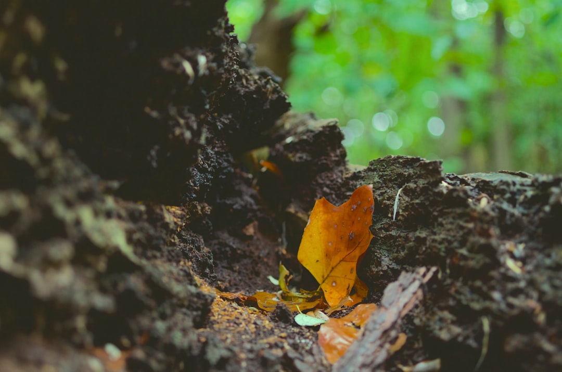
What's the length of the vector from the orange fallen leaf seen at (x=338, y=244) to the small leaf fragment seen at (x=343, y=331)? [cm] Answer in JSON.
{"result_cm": 7.7}
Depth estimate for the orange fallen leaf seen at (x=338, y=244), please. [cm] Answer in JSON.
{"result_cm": 35.1}
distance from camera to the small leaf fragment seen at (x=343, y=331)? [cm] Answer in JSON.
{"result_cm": 29.1}
